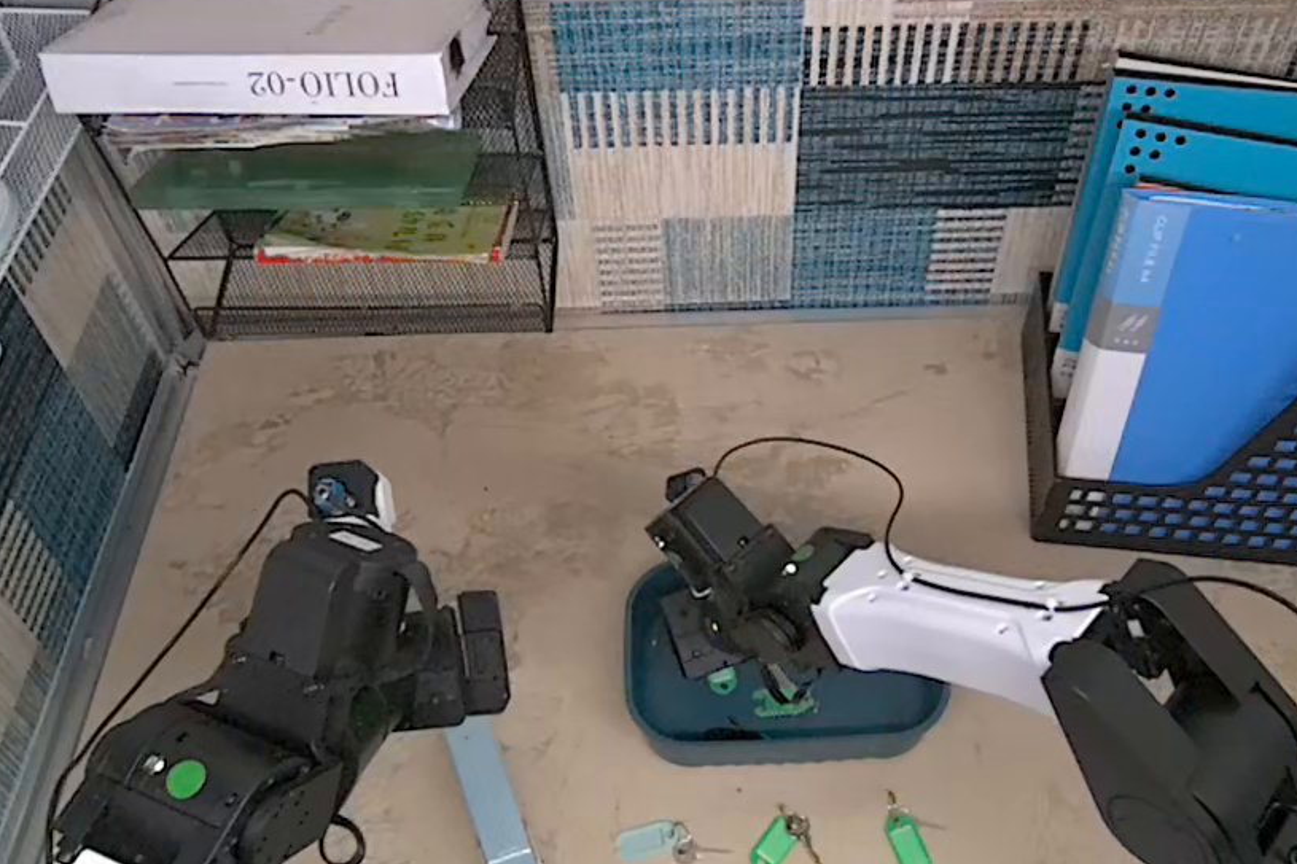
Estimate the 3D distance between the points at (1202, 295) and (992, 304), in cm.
36.8
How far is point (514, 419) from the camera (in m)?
1.16
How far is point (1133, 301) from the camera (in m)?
0.91
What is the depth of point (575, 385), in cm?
118.9
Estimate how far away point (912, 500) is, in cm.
109.2
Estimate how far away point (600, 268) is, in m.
1.22
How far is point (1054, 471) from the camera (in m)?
1.01
